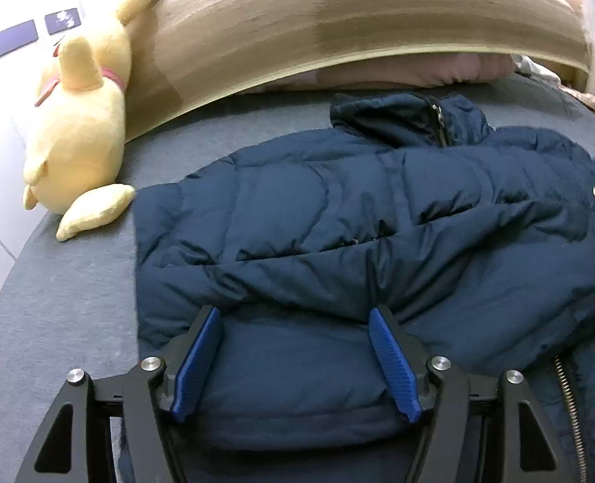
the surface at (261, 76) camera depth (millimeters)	369
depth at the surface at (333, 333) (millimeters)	116
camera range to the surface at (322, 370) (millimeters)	97
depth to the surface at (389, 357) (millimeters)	84
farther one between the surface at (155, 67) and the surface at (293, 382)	surface at (155, 67)
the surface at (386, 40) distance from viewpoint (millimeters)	321
